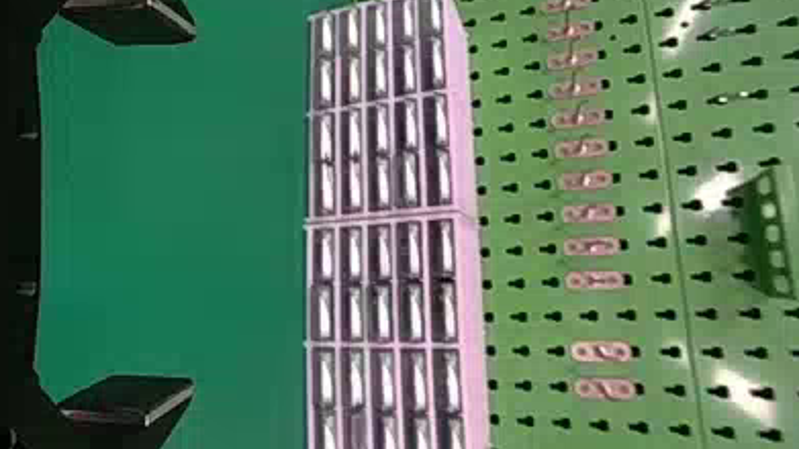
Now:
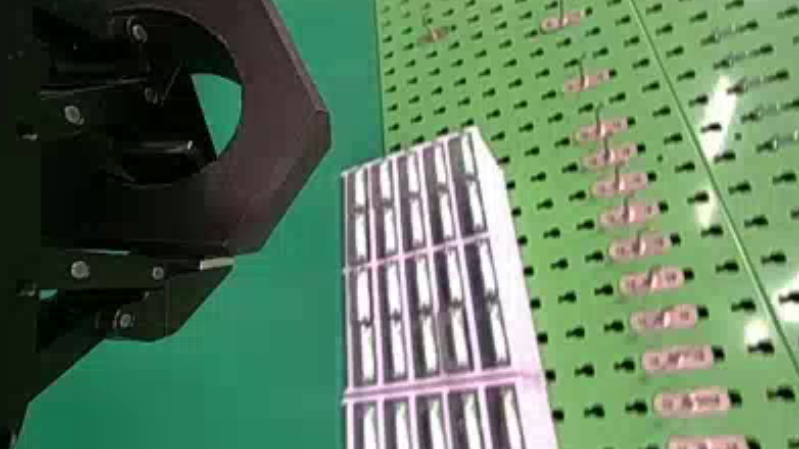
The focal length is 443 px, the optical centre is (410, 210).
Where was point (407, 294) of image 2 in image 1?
[367, 139]
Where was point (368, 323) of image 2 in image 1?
[330, 162]
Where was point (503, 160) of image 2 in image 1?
[469, 23]
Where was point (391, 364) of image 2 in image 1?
[348, 198]
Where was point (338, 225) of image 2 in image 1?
[304, 69]
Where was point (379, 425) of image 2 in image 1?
[335, 247]
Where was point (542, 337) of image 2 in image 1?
[481, 189]
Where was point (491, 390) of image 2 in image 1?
[433, 223]
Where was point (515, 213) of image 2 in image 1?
[473, 77]
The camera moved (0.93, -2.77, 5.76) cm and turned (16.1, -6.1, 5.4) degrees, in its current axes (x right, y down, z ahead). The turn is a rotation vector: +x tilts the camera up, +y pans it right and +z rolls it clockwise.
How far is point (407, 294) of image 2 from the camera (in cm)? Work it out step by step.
Same point in image 1: (367, 139)
Lens distortion: small
Corrected for the turn = (367, 139) rotated by (-16.1, 6.1, -5.4) degrees = (414, 266)
Disparity in y = 266 - 294 = -28 px
Pixels from centre = 266 - 210 = 56 px
Depth = (focal length · move down - pixels from centre · move ahead) / disparity = (443 · (-2.77) - 56 · 5.76) / (-28) = (-1227.11 - 322.56) / (-28) = -1549.67 / (-28) = 55.3 cm
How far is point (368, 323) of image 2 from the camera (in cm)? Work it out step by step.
Same point in image 1: (330, 162)
Lens distortion: small
Corrected for the turn = (330, 162) rotated by (-16.1, 6.1, -5.4) degrees = (379, 293)
Disparity in y = 293 - 323 = -30 px
Pixels from centre = 293 - 210 = 83 px
Depth = (focal length · move down - pixels from centre · move ahead) / disparity = (443 · (-2.77) - 83 · 5.76) / (-30) = (-1227.11 - 478.08) / (-30) = -1705.19 / (-30) = 56.8 cm
